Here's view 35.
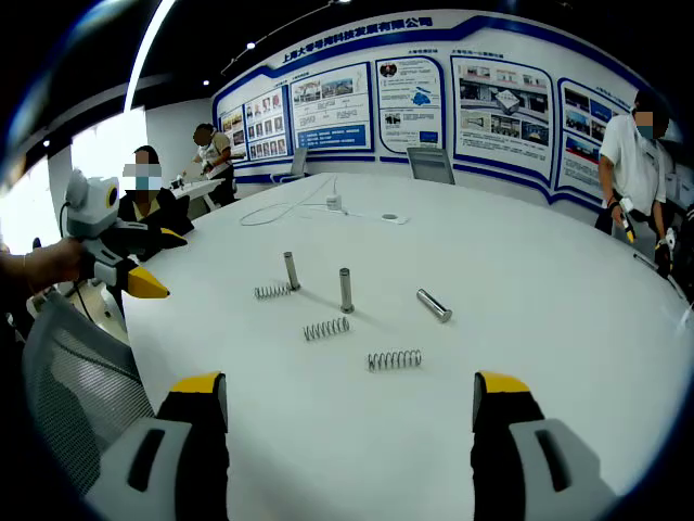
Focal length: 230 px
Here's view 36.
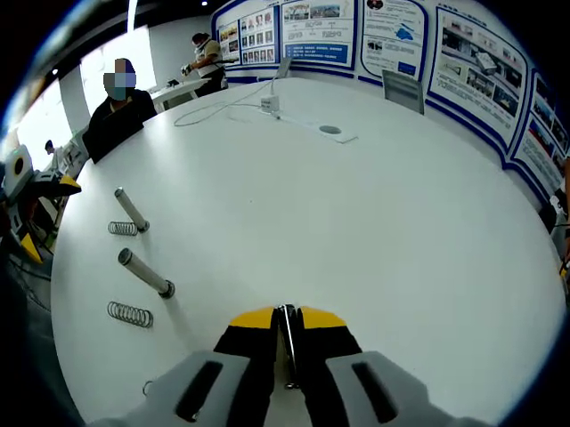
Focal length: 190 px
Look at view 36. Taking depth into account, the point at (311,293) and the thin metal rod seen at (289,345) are 4 cm apart.
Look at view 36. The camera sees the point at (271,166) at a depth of 23 cm.
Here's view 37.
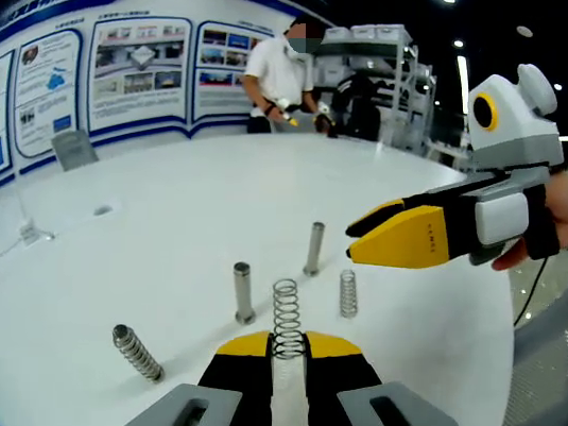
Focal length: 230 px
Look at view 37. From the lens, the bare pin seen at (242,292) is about 15 cm away.
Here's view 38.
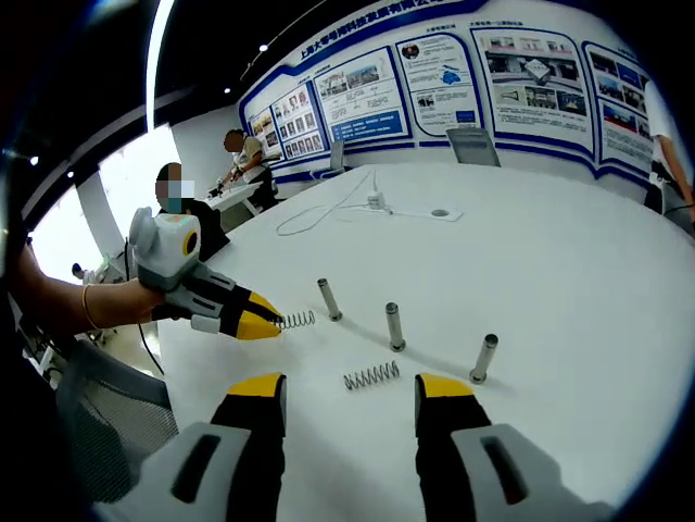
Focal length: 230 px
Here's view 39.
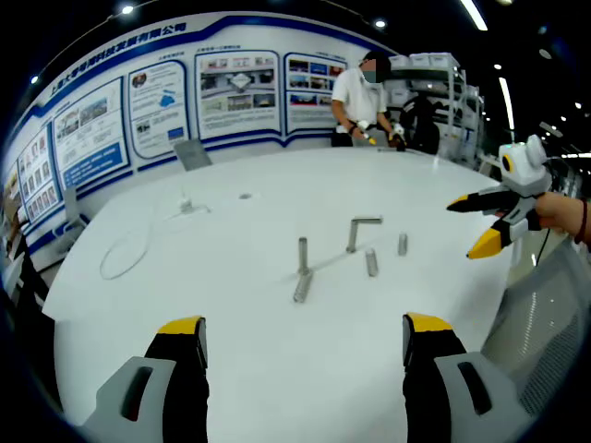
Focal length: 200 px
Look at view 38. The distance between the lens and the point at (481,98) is 129 cm.
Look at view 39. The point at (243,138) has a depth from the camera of 202 cm.
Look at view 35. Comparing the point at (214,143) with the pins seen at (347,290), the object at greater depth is the point at (214,143).
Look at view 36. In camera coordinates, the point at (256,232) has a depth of 17 cm.
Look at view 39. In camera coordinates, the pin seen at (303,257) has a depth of 26 cm.
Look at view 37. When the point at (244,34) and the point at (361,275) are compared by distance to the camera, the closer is the point at (361,275).
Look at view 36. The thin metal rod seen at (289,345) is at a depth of 9 cm.
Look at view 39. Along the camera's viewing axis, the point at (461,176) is 82 cm out.
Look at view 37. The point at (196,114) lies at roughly 200 cm from the camera.
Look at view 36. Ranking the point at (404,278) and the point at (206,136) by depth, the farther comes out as the point at (206,136).
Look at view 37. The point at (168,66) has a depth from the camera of 154 cm.
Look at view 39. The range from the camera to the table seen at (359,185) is 61 cm.
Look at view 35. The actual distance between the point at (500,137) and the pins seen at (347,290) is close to 213 cm.
